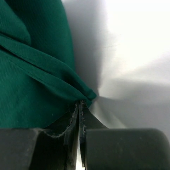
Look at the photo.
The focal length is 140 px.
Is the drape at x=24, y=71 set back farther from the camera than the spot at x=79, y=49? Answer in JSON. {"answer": false}
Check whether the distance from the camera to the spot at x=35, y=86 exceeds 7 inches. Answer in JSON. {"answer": false}
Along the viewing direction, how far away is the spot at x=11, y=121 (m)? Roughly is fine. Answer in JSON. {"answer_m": 0.11}
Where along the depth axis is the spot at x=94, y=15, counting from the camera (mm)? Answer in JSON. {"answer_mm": 137}
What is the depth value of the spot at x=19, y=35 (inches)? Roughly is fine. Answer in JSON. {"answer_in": 4}
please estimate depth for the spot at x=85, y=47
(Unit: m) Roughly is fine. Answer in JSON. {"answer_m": 0.16}
